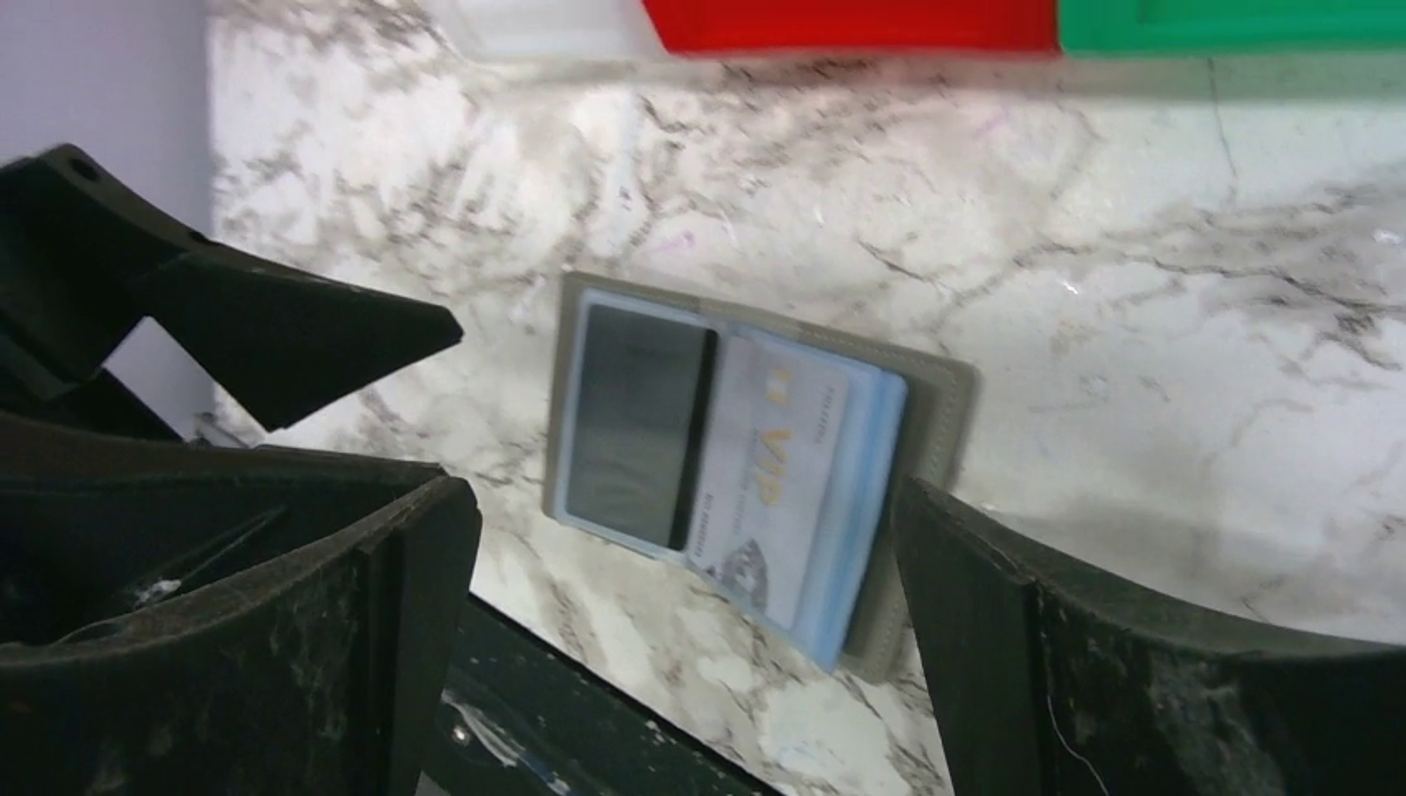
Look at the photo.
The overall length of the silvery-white credit card at (783,393) works out to 8.8 centimeters.
From the viewpoint of this photo, the silvery-white credit card at (783,393) is 23.6 centimeters away.
The camera depth at the card holder at (647,476) is 26.9 centimeters.
